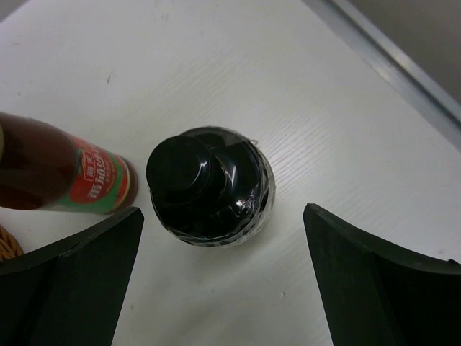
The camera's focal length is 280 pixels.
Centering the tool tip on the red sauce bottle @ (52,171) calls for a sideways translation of 9.2 cm left.
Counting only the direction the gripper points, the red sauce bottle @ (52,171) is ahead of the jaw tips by 1.9 cm.
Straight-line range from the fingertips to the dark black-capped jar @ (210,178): 5.1 cm.
